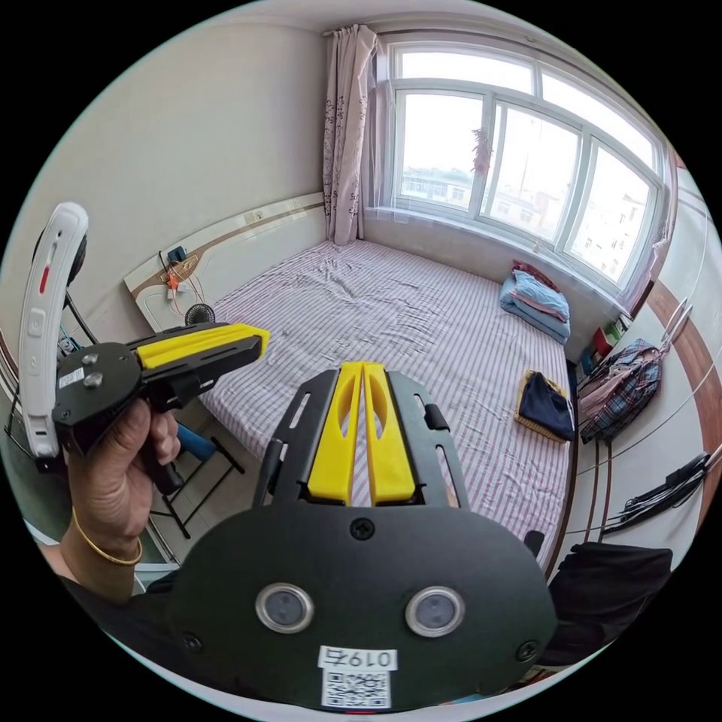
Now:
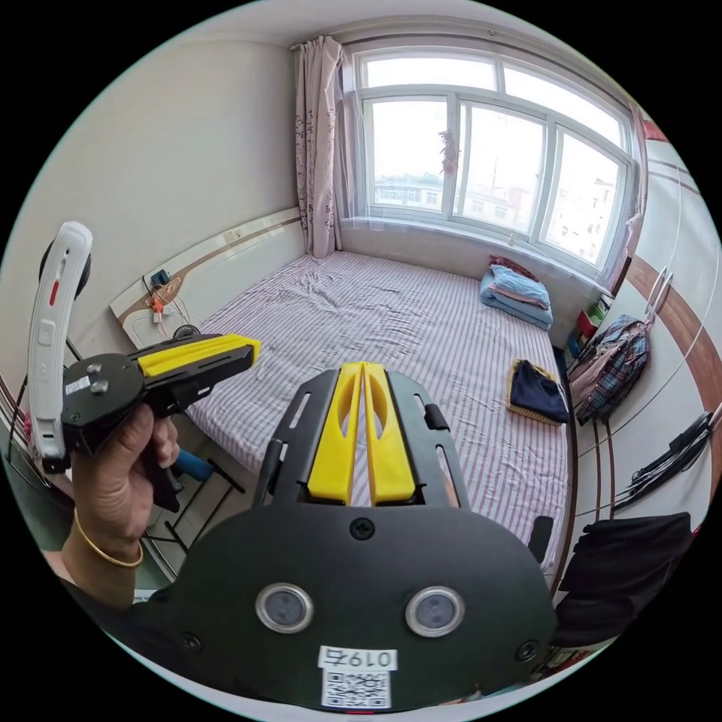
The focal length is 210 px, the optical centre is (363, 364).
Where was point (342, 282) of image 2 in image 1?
[361, 272]
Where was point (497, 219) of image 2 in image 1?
[523, 223]
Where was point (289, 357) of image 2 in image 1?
[301, 344]
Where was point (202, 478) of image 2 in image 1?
[204, 457]
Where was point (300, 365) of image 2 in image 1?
[312, 353]
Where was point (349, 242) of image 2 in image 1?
[371, 232]
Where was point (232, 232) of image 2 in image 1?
[253, 213]
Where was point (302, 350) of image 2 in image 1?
[315, 339]
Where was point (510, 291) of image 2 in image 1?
[530, 299]
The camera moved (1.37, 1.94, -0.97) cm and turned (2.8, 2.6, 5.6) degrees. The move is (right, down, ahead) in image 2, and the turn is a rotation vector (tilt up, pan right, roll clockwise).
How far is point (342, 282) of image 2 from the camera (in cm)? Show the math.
In image 1: (361, 272)
Lens distortion: small
Without the rotation = (361, 272) rotated by (-2.8, -2.6, -5.6) degrees = (343, 285)
Shift in y = 285 − 282 = 3 px, too small to triangulate
Depth ≈ 158.1 cm
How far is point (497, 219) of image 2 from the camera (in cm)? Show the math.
In image 1: (523, 223)
Lens distortion: too large to triangulate
Depth ≈ 141.0 cm
